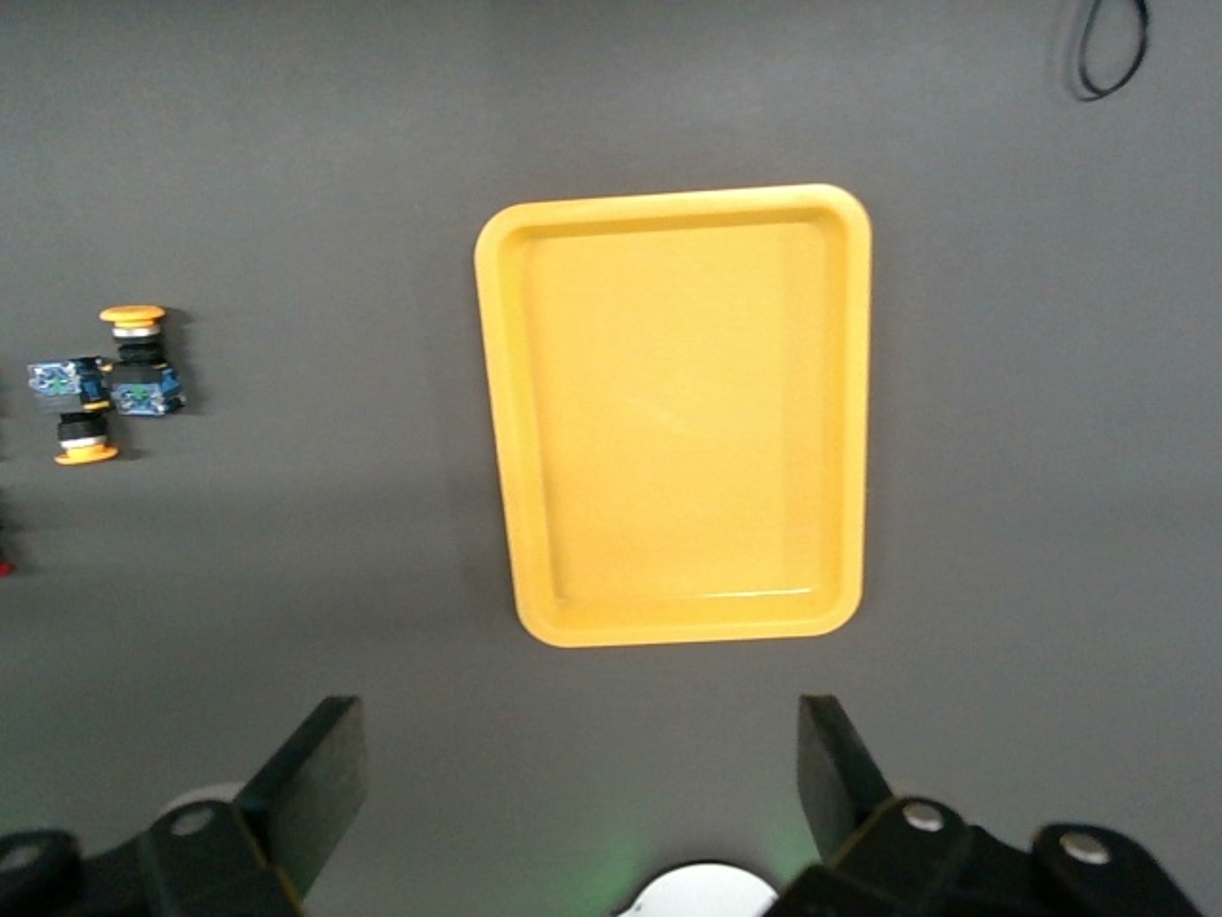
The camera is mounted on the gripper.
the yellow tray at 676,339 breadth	268 mm.
